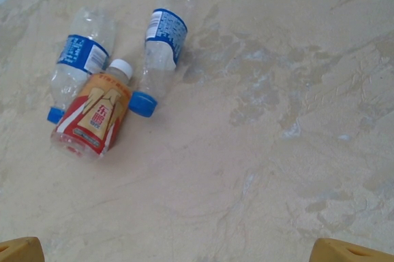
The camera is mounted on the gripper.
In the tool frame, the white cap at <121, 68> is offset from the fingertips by 70 mm to the left, 18 mm up and 278 mm forward.
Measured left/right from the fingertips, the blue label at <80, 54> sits 120 mm to the left.
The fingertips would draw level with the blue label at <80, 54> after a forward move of 281 mm.
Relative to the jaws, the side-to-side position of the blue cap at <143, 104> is 38 mm to the left.
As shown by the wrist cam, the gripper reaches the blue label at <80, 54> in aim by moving up.
